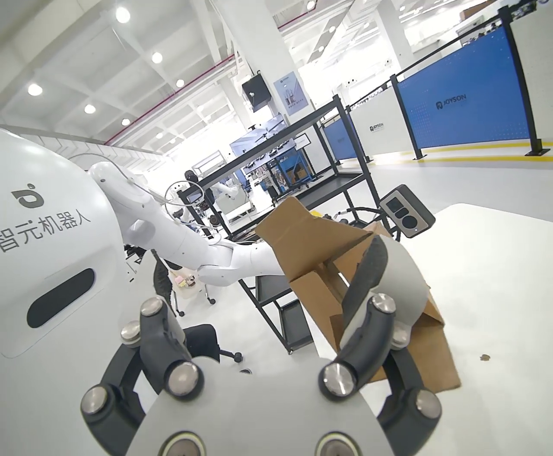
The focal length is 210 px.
Input: What depth would a depth sensor at the camera report for the spot at pixel (98, 346)?
1) 0.40 m
2) 0.20 m
Output: 2
Input: Q: distance between the spot at pixel (484, 339) and the spot at pixel (414, 208)?
1) 0.52 m
2) 0.27 m
Output: 2
Input: Which is closest to the camera between the spot at pixel (81, 359) and the spot at pixel (414, 208)?
1) the spot at pixel (414, 208)
2) the spot at pixel (81, 359)
Output: 2
Input: For my depth test, please say which of the spot at pixel (417, 15) and the spot at pixel (484, 339) is the farther object.
1) the spot at pixel (417, 15)
2) the spot at pixel (484, 339)
Output: 1
